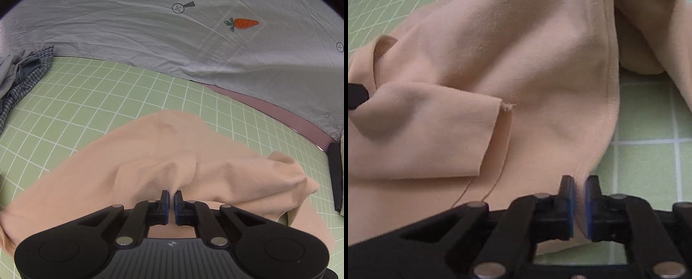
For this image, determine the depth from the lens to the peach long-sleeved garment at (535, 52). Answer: 6.2 in
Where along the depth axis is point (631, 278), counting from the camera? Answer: 2.1 in
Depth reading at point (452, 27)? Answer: 6.7 in
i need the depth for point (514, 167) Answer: 6.9 in
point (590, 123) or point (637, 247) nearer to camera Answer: point (637, 247)
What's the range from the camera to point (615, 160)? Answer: 6.9 in
